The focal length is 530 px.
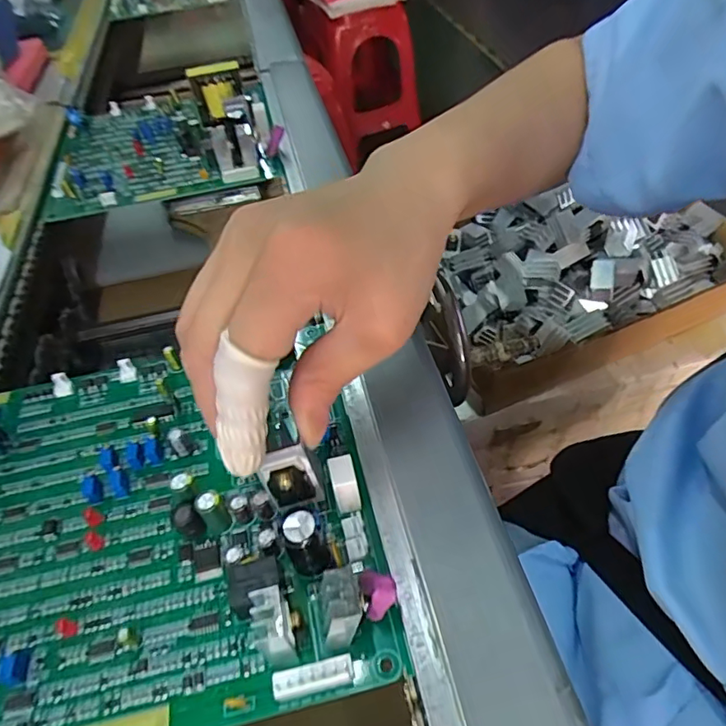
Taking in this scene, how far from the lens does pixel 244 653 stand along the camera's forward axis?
19.1cm

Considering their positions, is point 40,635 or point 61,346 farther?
point 61,346

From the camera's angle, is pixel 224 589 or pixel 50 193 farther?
pixel 50 193

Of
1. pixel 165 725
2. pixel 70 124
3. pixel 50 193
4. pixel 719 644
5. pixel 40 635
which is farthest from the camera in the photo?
pixel 70 124

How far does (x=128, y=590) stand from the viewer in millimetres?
208

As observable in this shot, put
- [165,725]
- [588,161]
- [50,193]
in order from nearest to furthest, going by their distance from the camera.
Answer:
[165,725] → [588,161] → [50,193]

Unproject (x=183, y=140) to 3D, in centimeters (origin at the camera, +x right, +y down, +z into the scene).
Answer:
(-15.2, -18.9, 44.7)

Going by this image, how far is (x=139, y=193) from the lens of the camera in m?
0.415

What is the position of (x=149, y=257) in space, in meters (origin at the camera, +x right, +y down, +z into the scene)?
(-0.212, -0.105, 0.521)

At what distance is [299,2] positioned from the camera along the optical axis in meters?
2.341

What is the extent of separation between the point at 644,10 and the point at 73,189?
1.313 ft

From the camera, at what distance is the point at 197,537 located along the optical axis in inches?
8.63

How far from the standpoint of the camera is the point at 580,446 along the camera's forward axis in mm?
471

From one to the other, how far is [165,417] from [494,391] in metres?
0.333

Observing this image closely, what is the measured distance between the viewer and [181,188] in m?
0.416

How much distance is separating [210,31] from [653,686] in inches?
49.46

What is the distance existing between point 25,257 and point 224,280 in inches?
11.04

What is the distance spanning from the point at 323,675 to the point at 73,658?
94 millimetres

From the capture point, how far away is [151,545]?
21.9 centimetres

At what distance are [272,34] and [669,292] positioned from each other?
505 millimetres

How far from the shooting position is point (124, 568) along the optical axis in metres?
0.214

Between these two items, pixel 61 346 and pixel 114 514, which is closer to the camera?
pixel 114 514

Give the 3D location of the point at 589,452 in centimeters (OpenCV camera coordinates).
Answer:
(20.0, 7.9, 46.3)
